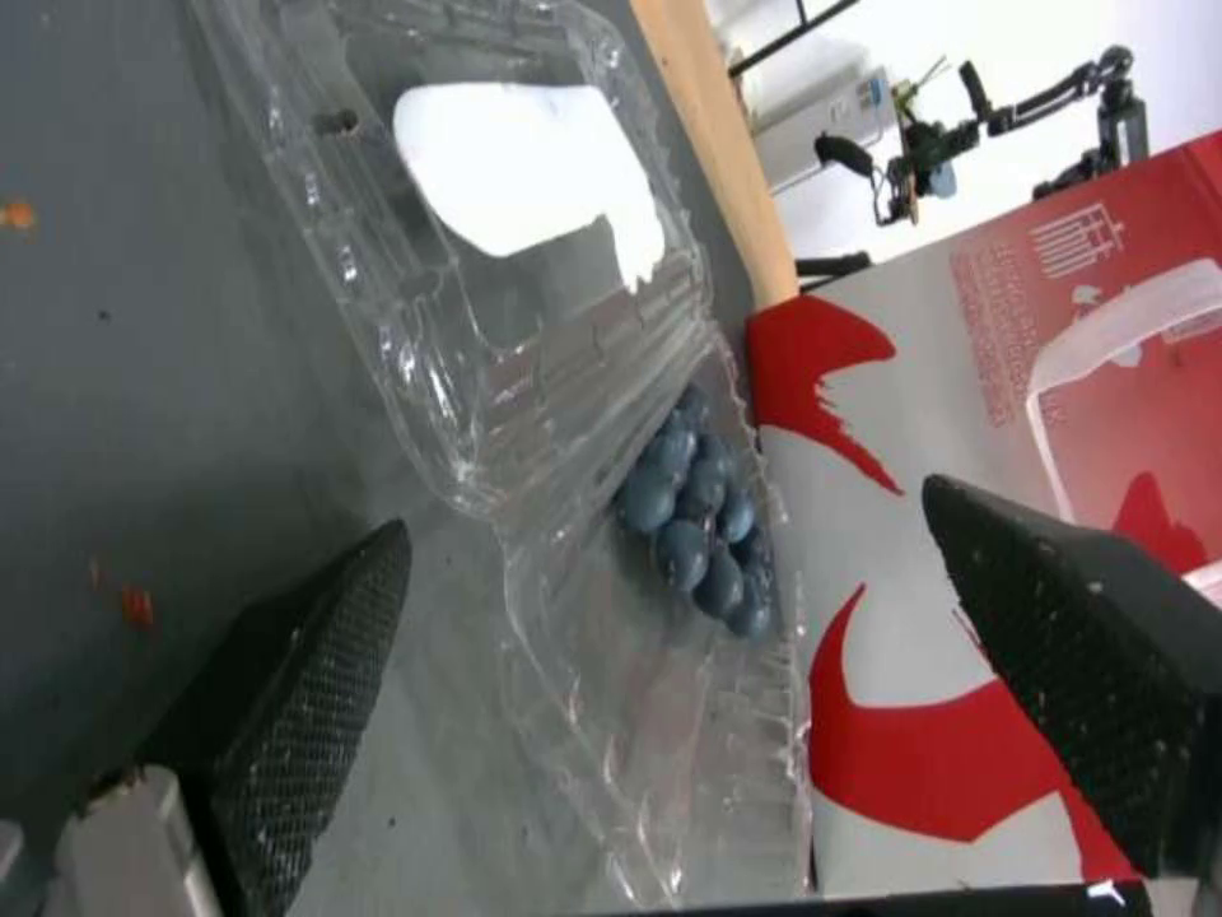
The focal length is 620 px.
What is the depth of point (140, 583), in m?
0.09
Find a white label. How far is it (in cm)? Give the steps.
Position in the image: (516, 167)
Edges: (525, 250), (531, 86)
Apparent size = sqrt((531 - 525)^2 + (250 - 86)^2) = 164 px
Real size: about 5.9 cm
Distance from the camera = focal length * real size / apparent size = 620 * 5.9 / 164 = 22.3 cm
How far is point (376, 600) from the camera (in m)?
0.11
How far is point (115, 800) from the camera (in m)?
0.07
